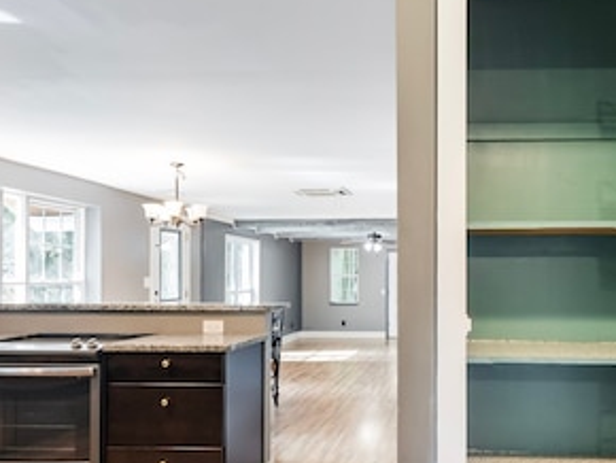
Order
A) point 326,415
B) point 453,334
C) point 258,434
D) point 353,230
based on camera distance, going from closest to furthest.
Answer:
point 453,334, point 258,434, point 326,415, point 353,230

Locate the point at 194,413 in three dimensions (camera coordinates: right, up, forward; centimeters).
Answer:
(-56, -95, 344)

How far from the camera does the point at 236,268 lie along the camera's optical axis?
41.6ft

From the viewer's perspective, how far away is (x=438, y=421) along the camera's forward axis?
4.87 feet

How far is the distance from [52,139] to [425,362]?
15.3 feet

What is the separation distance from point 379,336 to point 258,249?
10.5 ft

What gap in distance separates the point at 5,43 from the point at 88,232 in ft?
15.4

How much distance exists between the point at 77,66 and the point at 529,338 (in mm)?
2751

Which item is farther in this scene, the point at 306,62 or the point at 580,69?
the point at 306,62

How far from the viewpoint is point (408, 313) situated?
1.55 meters

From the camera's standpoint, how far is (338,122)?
4.60m

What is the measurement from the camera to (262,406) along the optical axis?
394 cm

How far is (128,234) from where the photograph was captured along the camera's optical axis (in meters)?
8.54

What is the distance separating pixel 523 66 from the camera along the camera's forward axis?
2197 millimetres

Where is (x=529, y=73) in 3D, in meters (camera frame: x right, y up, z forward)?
(0.78, 0.55, 2.19)

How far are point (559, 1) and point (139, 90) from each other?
261 centimetres

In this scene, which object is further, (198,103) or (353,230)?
(353,230)

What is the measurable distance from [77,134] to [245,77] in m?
2.10

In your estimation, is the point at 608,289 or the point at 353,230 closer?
the point at 608,289

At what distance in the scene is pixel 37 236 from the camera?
23.3 feet

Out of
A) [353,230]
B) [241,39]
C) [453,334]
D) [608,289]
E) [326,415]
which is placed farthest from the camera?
[353,230]

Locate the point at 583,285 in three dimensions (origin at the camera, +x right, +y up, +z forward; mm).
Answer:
(940, -184, 2068)

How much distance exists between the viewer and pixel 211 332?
4004 mm
